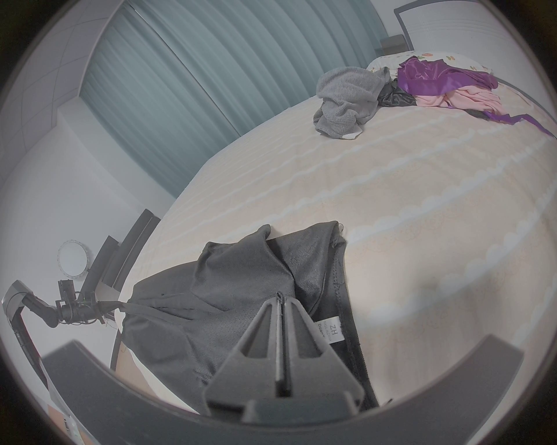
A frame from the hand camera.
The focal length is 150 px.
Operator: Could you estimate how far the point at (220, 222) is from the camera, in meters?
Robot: 0.313 m
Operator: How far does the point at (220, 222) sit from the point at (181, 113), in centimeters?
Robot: 176.7 cm
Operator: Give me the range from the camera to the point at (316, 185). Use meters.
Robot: 0.221 m
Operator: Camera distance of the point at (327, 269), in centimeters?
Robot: 12.6 cm
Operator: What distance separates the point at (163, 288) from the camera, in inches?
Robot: 10.1 in
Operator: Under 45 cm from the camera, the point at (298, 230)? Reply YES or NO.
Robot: YES
